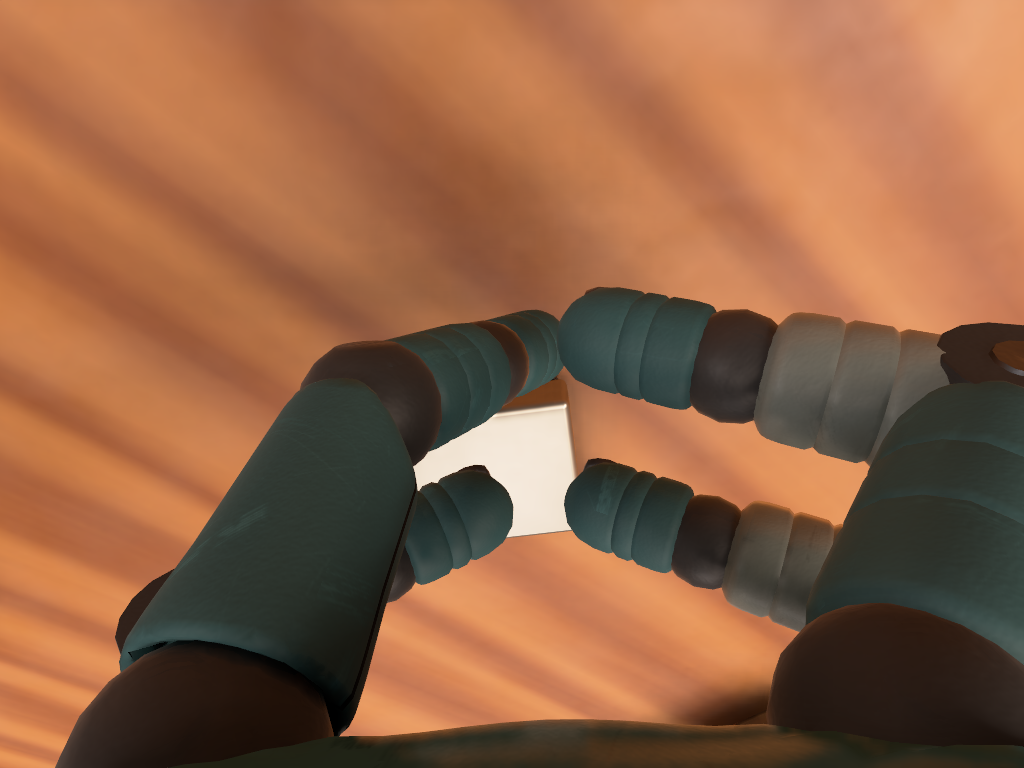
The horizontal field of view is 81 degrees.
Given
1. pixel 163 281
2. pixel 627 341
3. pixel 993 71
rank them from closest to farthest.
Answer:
pixel 627 341 → pixel 993 71 → pixel 163 281

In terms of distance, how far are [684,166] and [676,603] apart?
160 millimetres

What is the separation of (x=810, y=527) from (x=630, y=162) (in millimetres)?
82

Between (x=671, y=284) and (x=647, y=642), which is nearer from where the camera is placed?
(x=671, y=284)

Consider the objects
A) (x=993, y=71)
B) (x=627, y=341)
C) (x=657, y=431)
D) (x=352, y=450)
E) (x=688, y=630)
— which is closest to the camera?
(x=352, y=450)

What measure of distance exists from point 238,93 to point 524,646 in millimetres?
210

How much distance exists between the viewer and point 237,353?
0.158 m

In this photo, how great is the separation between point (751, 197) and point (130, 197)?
5.45 inches

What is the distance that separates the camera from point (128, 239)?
14.0 centimetres

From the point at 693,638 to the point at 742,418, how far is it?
18.7cm

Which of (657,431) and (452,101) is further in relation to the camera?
(657,431)

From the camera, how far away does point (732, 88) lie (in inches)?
4.82

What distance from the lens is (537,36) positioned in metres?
0.117

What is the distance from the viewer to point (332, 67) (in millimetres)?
119

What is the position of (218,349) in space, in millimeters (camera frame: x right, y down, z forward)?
(-76, -9, 157)

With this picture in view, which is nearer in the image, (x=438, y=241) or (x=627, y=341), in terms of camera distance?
(x=627, y=341)

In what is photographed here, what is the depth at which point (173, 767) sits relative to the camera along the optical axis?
0.123ft

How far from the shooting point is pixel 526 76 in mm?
121

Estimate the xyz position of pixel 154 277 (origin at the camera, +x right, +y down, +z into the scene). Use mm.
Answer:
(-86, -26, 145)

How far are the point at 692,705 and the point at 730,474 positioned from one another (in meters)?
0.142

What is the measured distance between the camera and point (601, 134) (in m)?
0.127

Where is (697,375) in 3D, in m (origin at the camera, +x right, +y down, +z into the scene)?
(0.025, -0.001, 0.081)

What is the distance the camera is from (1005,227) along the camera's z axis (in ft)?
0.460
